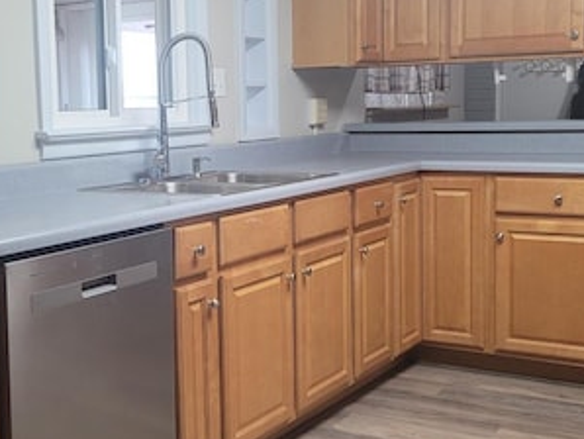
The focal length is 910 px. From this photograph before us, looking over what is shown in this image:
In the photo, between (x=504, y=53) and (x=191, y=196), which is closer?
(x=191, y=196)

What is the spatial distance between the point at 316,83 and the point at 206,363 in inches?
85.9

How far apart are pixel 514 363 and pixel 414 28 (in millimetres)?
1547

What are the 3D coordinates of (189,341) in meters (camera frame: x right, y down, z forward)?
(-0.28, 0.33, 2.40)

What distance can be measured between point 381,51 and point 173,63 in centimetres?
116

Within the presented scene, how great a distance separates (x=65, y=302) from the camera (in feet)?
6.39

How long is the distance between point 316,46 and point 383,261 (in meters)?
1.15

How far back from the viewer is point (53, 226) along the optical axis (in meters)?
1.97

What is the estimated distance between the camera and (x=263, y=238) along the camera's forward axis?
2.71 metres

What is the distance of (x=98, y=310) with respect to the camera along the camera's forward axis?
6.70 ft

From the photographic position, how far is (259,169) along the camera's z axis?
3654mm

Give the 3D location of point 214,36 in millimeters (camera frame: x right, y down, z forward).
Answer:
(-314, -739, 3644)

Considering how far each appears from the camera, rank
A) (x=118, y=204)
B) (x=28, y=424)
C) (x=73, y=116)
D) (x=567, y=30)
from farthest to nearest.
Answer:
(x=567, y=30)
(x=73, y=116)
(x=118, y=204)
(x=28, y=424)

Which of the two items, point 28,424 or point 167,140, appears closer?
point 28,424

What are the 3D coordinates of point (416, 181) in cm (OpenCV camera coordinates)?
(50, -16, 378)

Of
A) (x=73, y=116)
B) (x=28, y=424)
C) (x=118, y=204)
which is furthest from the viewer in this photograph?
(x=73, y=116)

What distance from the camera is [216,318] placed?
8.24ft

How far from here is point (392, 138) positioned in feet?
14.7

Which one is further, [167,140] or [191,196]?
[167,140]

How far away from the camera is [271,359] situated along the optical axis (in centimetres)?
278

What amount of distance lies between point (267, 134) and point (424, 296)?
965mm

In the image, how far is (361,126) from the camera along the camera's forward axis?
4.55 meters

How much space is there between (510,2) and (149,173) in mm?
1851
